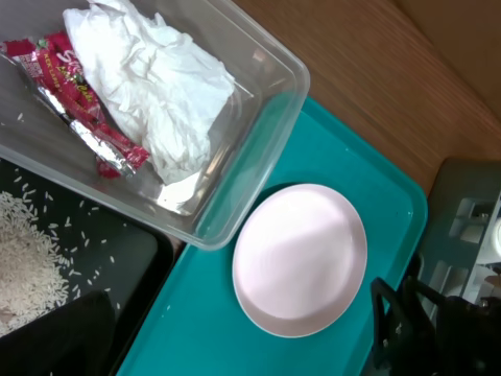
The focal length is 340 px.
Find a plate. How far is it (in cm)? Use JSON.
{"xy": [302, 247], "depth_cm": 42.6}
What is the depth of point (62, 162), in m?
0.309
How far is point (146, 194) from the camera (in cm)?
34.4
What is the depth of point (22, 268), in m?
0.303
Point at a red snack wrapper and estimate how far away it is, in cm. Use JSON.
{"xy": [49, 62], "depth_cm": 27.2}
